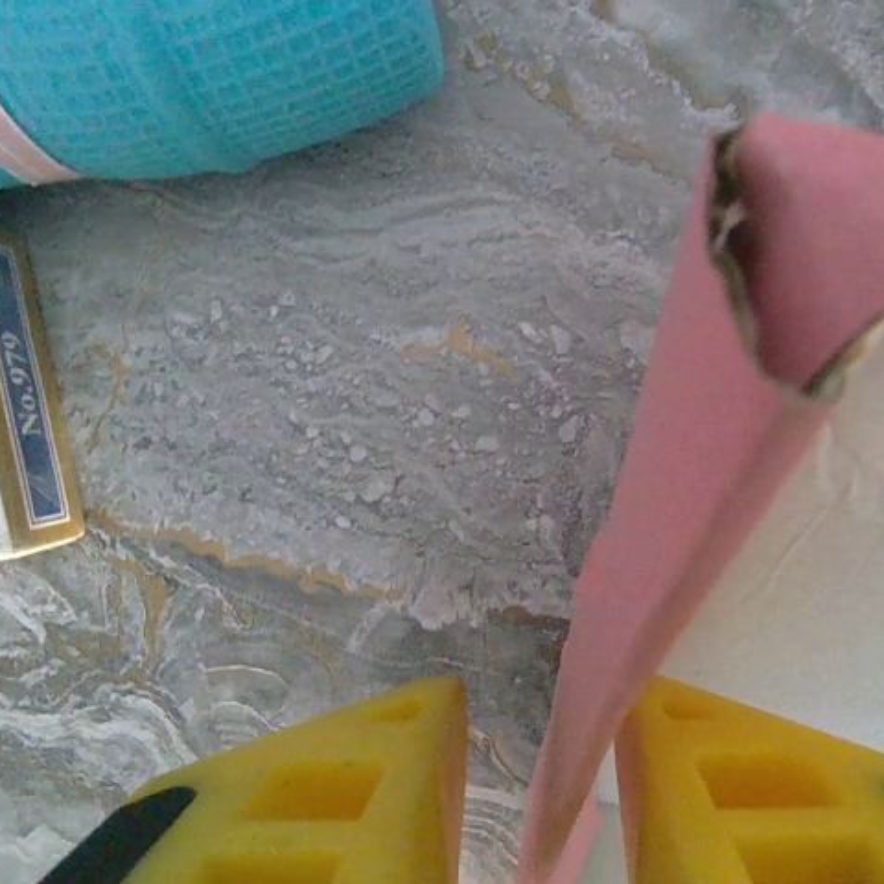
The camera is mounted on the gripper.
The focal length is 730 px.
sideways offset the small carton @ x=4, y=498 vs gripper
(A) left: 9.0 cm
(B) right: 9.0 cm

A

